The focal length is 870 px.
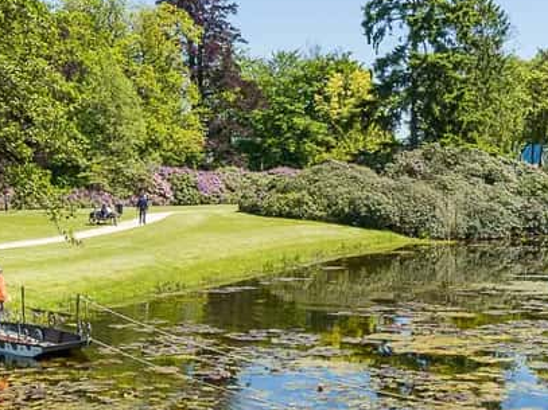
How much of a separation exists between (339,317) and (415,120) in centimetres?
4819

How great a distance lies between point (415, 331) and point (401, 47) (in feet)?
161

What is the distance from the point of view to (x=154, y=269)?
3241 centimetres

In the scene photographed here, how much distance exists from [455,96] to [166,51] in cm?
2641

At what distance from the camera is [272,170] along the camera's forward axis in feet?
256

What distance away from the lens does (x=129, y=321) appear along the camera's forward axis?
2402 cm

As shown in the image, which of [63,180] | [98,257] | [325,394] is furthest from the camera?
[98,257]

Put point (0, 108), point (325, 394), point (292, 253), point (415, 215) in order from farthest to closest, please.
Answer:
point (415, 215) > point (292, 253) > point (0, 108) > point (325, 394)

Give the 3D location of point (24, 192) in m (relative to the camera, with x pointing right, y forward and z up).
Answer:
(-5.94, 20.48, 0.29)

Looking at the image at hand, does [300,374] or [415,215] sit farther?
[415,215]

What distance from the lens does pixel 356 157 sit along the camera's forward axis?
7825 centimetres

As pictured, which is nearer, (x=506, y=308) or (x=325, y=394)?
(x=325, y=394)

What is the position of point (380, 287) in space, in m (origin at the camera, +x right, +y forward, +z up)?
(3.93, 32.34, -3.04)

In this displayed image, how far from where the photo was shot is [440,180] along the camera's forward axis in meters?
57.1

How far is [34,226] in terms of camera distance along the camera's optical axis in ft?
146

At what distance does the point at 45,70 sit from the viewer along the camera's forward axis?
20216 millimetres

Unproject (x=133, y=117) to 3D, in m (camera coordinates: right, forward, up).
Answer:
(-9.47, 58.41, 5.92)

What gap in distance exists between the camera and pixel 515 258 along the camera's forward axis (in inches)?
1728

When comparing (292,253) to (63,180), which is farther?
(292,253)

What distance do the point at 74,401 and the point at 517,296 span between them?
18.4 m

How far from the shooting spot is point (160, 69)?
77.4 metres

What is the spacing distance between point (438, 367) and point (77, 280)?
47.8 ft

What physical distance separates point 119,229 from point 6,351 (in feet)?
79.7
